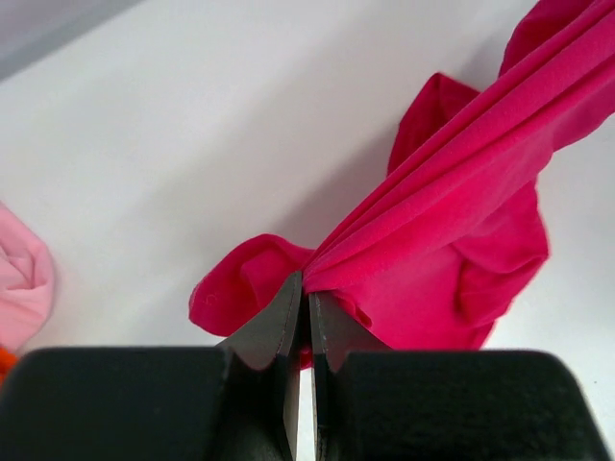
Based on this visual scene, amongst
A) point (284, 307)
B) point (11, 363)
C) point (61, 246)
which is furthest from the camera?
point (61, 246)

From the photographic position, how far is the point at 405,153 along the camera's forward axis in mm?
400

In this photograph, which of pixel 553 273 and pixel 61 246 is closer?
pixel 61 246

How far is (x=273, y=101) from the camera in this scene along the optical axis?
400 millimetres

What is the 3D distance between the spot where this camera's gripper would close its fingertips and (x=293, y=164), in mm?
260

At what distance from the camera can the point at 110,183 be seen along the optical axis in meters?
0.371

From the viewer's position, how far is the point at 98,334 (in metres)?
0.352

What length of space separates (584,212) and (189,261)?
43.5 centimetres

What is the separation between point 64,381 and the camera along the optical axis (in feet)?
0.104

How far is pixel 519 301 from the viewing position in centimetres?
40.0

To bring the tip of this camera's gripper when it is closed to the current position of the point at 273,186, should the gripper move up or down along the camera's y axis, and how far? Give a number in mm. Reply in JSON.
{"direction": "up", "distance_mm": 68}

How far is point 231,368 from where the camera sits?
0.128 ft

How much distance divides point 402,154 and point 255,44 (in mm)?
199

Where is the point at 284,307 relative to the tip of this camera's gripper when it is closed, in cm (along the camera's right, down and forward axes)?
(-0.5, 0.2, -4.6)

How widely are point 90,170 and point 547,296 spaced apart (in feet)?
1.618

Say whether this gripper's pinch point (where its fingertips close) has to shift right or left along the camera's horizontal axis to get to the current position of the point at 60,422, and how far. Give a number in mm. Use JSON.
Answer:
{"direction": "left", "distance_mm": 18}

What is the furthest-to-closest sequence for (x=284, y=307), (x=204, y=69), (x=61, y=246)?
(x=204, y=69) > (x=61, y=246) > (x=284, y=307)

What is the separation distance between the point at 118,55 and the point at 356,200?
11.48 inches

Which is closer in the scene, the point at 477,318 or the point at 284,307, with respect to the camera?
the point at 284,307

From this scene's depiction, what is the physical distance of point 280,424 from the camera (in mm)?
65

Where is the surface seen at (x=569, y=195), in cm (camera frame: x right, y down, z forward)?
(29.3, -4.7, 42.2)

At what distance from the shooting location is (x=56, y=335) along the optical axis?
13.74 inches

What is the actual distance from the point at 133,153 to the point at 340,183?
213 millimetres

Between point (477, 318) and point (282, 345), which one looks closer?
point (282, 345)

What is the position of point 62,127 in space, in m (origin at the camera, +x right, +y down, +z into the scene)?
(-0.248, -0.110, 0.374)

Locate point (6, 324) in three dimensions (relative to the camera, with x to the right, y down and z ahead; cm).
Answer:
(-26.0, 7.5, 31.9)

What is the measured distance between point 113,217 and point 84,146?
0.259 feet
